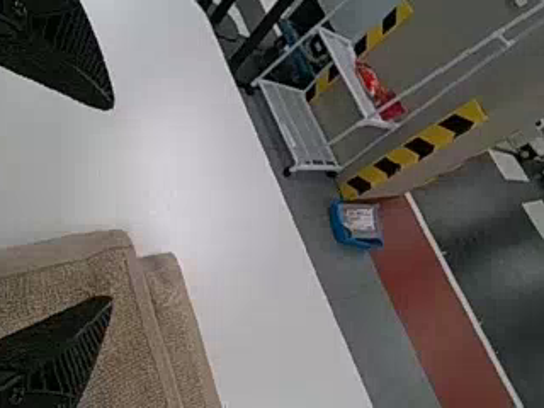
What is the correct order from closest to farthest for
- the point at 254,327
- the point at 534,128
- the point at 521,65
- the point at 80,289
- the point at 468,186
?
1. the point at 80,289
2. the point at 254,327
3. the point at 521,65
4. the point at 468,186
5. the point at 534,128

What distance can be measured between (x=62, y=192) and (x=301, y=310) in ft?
0.700

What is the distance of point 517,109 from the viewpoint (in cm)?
172.7

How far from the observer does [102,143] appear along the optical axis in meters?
0.275

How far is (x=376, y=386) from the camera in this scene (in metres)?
1.550

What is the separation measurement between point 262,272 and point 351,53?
70.40 inches

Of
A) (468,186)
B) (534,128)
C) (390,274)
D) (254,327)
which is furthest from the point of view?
(534,128)

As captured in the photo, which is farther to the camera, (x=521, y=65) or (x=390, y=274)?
(x=390, y=274)

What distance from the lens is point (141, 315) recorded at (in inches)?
8.76

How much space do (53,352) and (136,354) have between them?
0.094 m

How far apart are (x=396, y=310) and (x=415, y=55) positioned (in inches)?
50.63

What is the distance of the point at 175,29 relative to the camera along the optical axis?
15.84 inches

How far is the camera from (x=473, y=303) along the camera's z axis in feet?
8.732

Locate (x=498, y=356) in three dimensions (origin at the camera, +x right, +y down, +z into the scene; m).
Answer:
(1.531, 1.029, 2.527)

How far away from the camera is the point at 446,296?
94.87 inches

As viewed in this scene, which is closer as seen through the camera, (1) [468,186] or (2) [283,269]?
(2) [283,269]

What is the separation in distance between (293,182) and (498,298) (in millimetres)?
2297

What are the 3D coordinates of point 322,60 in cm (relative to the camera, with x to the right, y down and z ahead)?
(29.6, -85.4, 219.2)

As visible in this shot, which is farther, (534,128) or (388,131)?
(534,128)

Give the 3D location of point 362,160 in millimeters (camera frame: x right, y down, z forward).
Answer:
(486, -233, 1995)

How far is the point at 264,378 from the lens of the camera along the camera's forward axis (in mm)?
271

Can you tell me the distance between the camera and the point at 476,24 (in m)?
1.616

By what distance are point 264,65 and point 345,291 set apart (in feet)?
4.529
